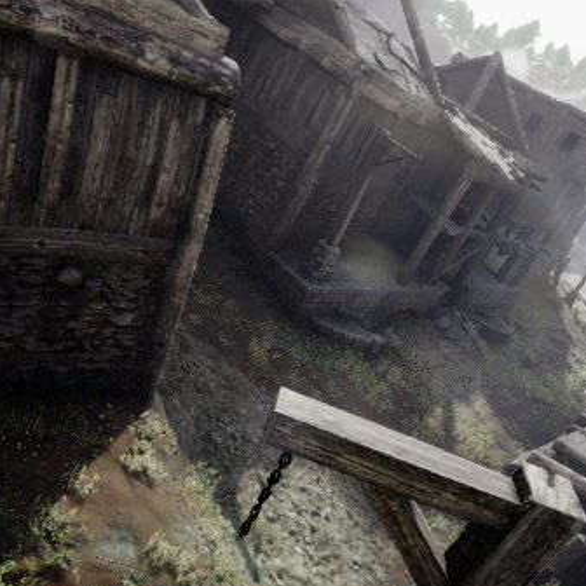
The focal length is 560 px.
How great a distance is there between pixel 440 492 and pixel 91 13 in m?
5.87

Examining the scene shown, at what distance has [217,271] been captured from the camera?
54.6 ft

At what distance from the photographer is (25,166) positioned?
654 cm

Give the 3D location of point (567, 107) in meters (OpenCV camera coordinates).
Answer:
(14.77, -9.87, 29.66)

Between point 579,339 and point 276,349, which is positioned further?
point 579,339

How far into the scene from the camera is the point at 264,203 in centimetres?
1801

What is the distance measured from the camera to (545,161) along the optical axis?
30.1m

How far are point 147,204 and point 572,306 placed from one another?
4098cm

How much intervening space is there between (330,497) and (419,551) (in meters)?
10.2

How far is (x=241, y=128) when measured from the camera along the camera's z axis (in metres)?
18.8

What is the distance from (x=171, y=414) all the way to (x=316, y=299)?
23.9 feet

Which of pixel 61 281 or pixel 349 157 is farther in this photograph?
pixel 349 157

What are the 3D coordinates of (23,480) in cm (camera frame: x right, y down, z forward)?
(-327, 231, 692)

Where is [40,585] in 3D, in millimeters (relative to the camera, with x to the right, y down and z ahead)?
(-2653, 3108, 5910)

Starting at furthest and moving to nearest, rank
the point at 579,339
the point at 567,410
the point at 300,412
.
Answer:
the point at 579,339, the point at 567,410, the point at 300,412

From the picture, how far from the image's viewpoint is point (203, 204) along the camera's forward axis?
26.6ft

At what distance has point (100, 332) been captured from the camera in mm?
8429

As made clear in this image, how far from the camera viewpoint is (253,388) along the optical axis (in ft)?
45.0

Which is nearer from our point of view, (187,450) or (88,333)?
(88,333)

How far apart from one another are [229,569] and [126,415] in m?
2.86

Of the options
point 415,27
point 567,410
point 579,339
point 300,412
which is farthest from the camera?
point 579,339

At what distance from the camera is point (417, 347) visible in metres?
20.0

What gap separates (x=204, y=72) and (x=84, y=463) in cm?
526
